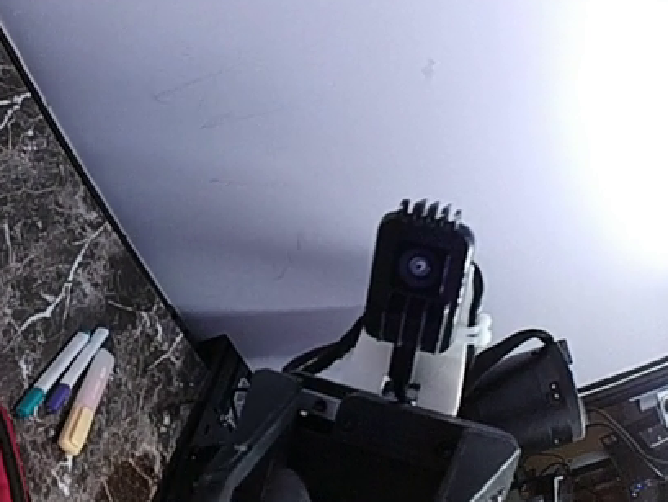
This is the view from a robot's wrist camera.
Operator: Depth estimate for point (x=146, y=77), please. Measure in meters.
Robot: Along the camera's viewing axis, point (x=146, y=77) is 0.601 meters out.
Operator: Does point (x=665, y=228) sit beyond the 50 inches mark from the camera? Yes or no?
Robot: No
